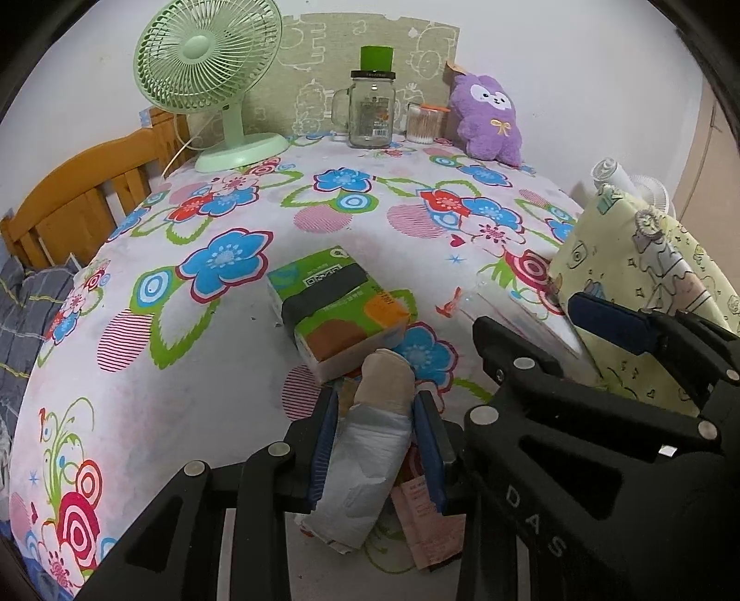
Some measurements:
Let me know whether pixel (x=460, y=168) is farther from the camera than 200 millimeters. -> yes
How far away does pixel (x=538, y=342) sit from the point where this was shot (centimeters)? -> 16.4 centimeters
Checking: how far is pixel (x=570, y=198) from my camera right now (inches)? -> 14.5 inches
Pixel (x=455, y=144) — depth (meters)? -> 0.476 meters
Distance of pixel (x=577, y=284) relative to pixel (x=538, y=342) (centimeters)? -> 5.2 centimeters
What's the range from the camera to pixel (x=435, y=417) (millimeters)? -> 92 millimeters
